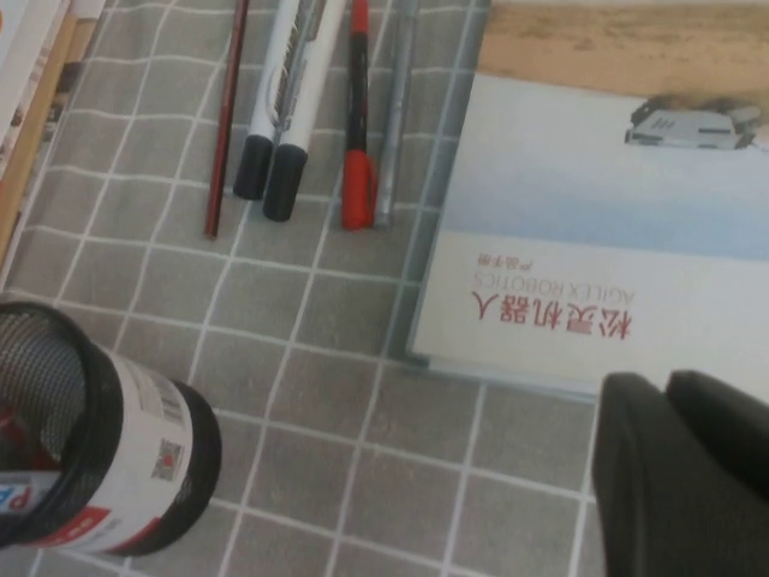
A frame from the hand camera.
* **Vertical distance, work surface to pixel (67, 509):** 86 millimetres.
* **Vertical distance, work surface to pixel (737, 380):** 18 millimetres.
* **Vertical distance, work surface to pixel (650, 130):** 18 millimetres.
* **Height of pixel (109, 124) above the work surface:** 0 millimetres.
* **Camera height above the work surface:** 306 millimetres.
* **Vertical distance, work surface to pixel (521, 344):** 19 millimetres.
